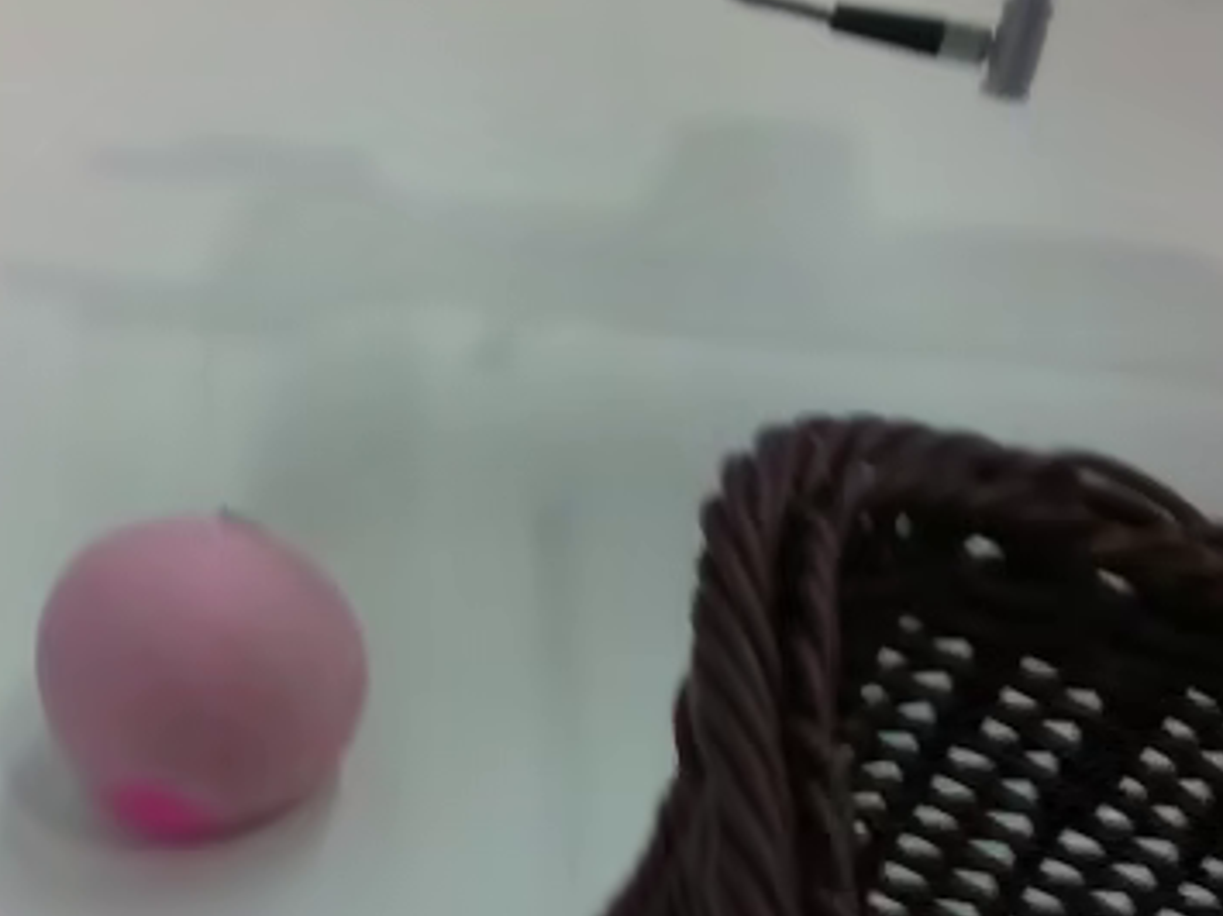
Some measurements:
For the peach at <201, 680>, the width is 74 mm.
